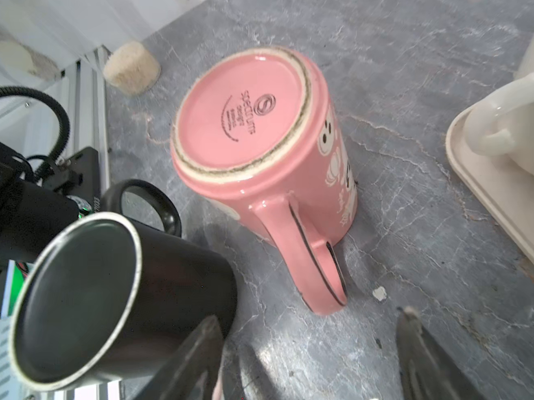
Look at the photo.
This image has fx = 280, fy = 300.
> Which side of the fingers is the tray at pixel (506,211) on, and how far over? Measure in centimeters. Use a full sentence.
The horizontal offset in the image from the tool tip to the tray at pixel (506,211) is 13.5 cm to the right.
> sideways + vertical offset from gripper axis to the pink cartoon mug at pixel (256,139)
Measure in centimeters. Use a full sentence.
The alignment correction needed for the pink cartoon mug at pixel (256,139) in the gripper's frame is 2.1 cm to the left and 4.5 cm up.
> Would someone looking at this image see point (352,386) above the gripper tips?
No.
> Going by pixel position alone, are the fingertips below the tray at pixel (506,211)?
Yes.
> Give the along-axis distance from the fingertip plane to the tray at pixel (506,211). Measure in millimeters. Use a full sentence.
The approach-axis offset between the TCP and the tray at pixel (506,211) is 92 mm.
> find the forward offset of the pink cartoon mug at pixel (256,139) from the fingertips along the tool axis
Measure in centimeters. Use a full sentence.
The forward distance from the fingertips along the gripper's pointing direction to the pink cartoon mug at pixel (256,139) is 5.8 cm.
